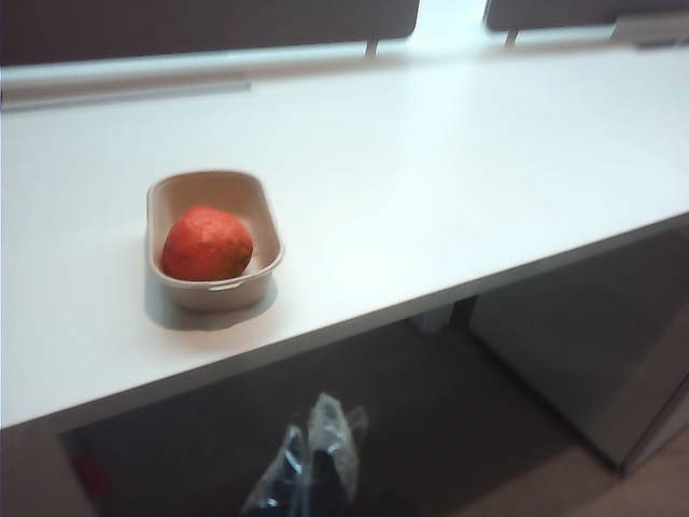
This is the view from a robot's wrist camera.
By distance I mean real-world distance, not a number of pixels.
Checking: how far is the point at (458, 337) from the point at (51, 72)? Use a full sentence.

A straight line from the point at (458, 337) to the point at (51, 72) would be 45.7 inches long.

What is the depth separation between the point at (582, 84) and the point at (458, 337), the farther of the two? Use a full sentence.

Compared with the point at (582, 84), the point at (458, 337) is farther from the lens by 18.5 inches.

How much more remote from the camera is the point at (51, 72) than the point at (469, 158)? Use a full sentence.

Along the optical axis, the point at (51, 72) is offset behind the point at (469, 158) by 4.7 inches.

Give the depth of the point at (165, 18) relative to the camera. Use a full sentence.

In camera coordinates, the point at (165, 18) has a depth of 33.2 inches.

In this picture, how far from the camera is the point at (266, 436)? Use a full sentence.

From where the picture was taken, the point at (266, 436) is about 45.3 inches away.

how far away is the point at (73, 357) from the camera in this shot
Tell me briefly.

The depth of the point at (73, 357) is 15.0 inches.

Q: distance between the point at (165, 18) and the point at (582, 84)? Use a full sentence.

A straight line from the point at (165, 18) to the point at (582, 84) would be 31.2 inches long.

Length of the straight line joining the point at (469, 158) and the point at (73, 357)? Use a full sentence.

In the real scene, the point at (469, 158) and the point at (73, 357) are separated by 21.3 inches, point to point.

